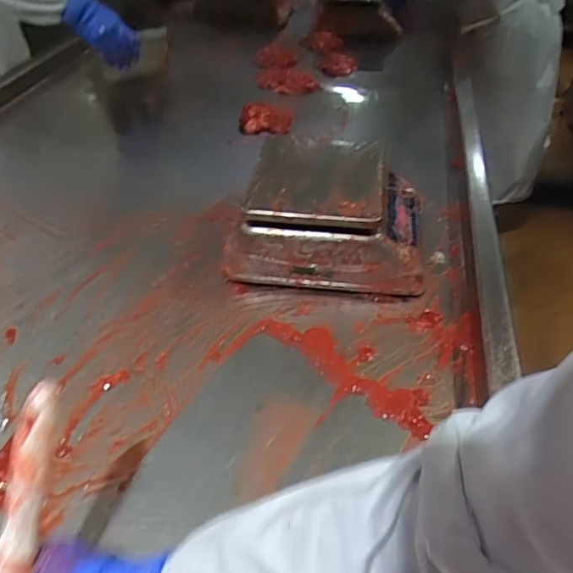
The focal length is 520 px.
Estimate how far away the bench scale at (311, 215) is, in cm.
79.3
